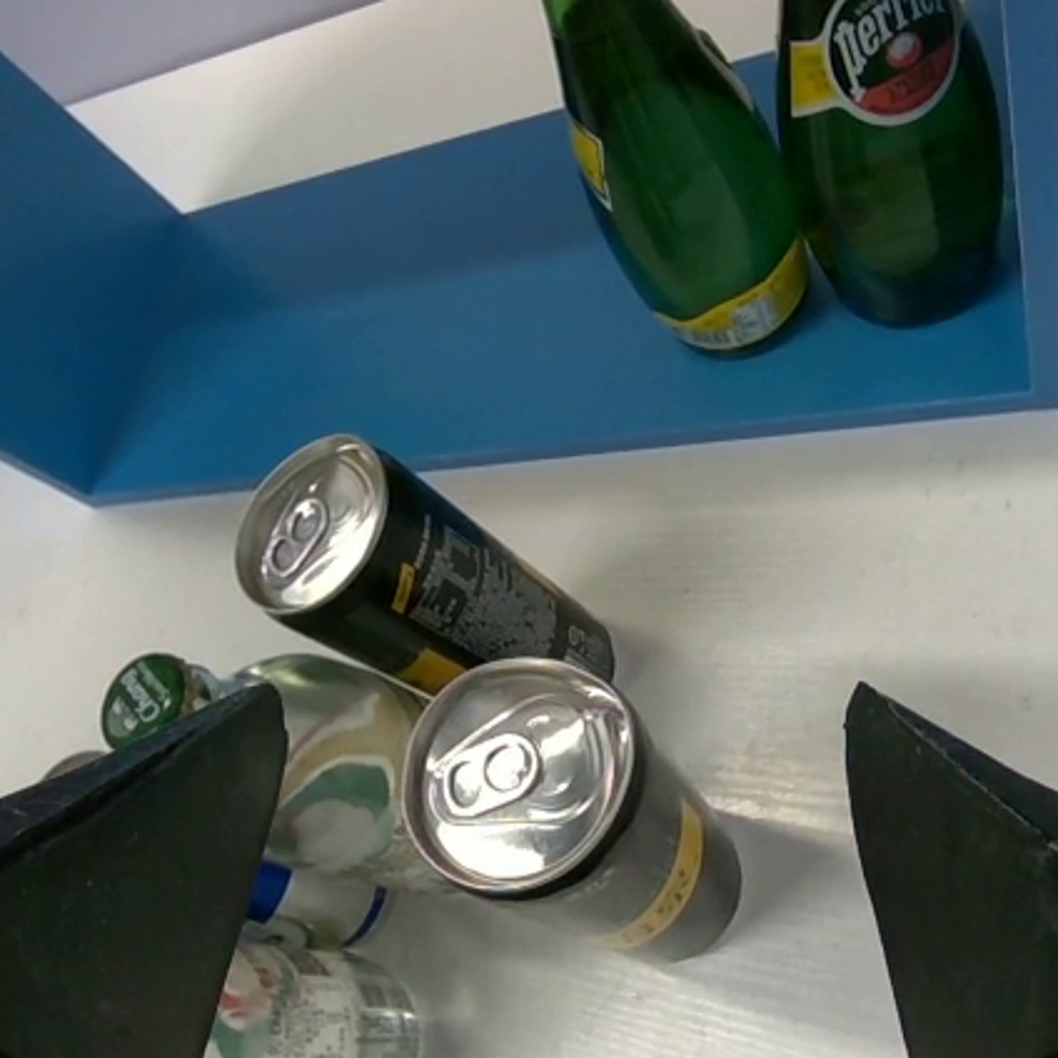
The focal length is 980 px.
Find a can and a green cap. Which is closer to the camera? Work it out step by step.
Can: at (542, 799), depth ≈ 21.4 cm
Green cap: at (155, 687), depth ≈ 24.4 cm
Compare the depths: 21.4 < 24.4
Answer: can
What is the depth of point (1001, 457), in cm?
34.7
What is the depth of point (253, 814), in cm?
13.8
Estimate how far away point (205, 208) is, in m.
0.604
